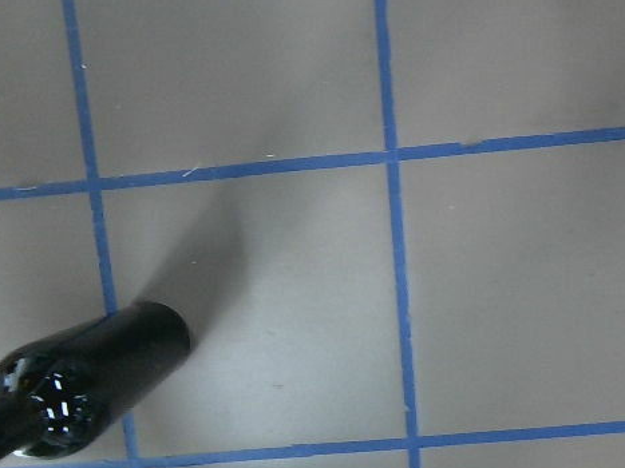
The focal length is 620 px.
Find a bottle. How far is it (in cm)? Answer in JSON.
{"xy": [67, 384], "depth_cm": 35.2}
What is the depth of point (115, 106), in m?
0.486
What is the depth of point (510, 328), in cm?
50.3
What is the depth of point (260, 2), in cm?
47.2
